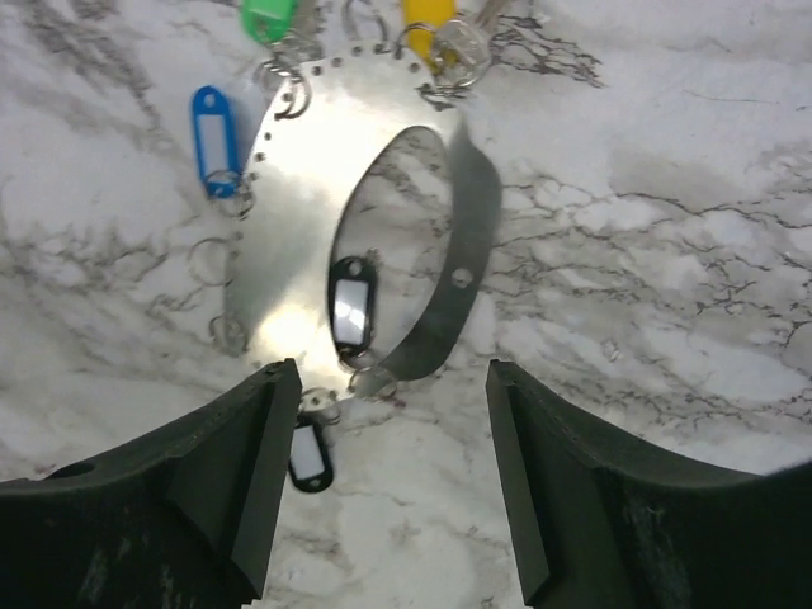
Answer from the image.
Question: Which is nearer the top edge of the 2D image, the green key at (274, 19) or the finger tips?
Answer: the green key at (274, 19)

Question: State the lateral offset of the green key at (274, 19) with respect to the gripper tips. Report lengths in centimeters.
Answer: 5.4 cm left

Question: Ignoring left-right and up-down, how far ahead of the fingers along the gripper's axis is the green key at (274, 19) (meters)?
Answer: 0.158 m

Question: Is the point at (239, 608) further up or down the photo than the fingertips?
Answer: down

